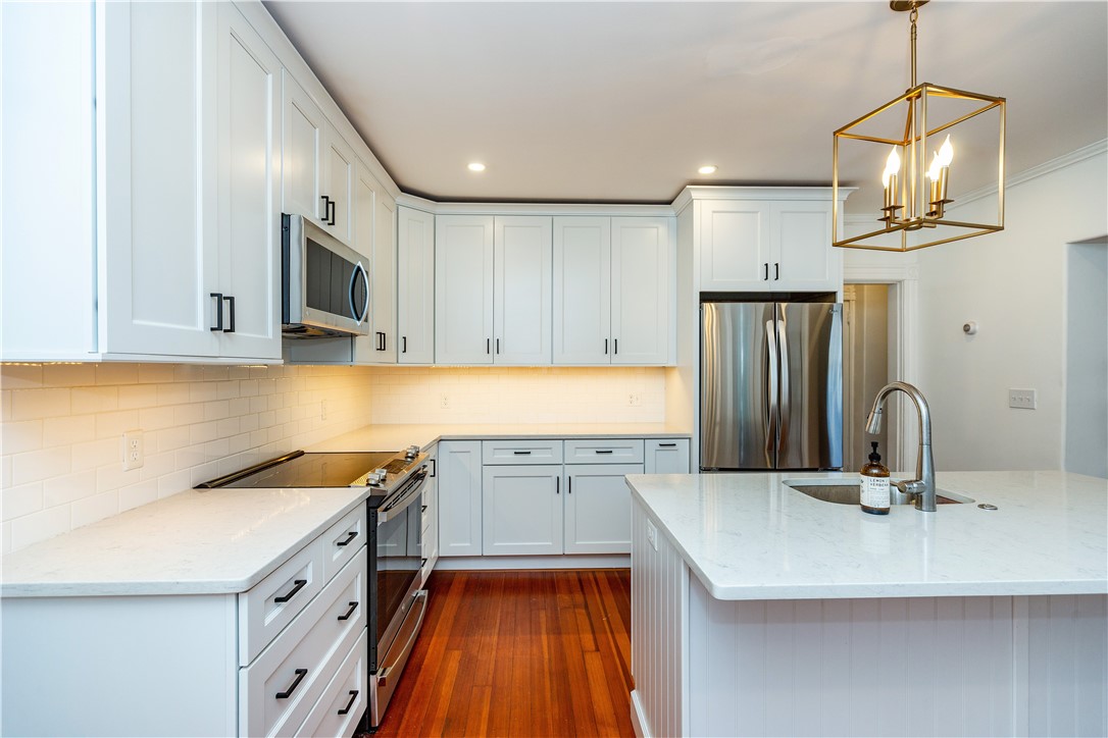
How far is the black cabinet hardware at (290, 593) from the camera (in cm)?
124.4
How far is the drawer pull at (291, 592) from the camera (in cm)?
124.4
